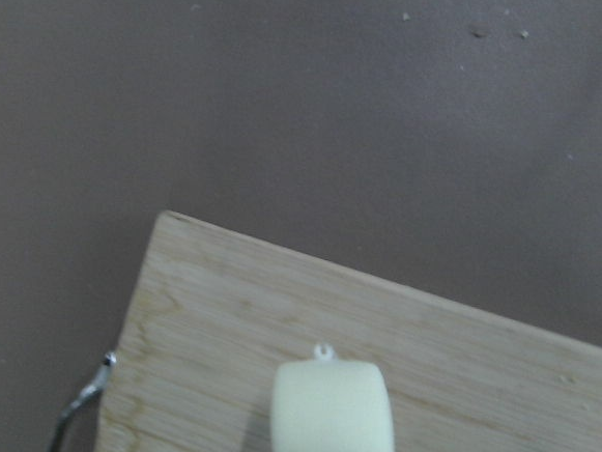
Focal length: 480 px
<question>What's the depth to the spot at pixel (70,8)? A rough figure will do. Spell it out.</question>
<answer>twenty-three centimetres</answer>
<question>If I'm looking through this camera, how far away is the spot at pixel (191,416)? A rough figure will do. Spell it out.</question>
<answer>nineteen centimetres</answer>
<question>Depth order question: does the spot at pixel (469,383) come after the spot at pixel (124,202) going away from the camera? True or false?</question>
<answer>false</answer>
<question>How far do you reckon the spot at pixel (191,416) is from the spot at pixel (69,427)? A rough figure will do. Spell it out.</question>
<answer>six centimetres</answer>
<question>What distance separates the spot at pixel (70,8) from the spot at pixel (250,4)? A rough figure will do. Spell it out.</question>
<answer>nine centimetres</answer>
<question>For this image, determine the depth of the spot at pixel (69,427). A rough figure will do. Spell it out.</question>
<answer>twenty-one centimetres</answer>
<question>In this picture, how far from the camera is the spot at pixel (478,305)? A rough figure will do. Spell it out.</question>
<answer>twenty centimetres</answer>
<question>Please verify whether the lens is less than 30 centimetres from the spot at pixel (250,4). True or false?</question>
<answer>true</answer>
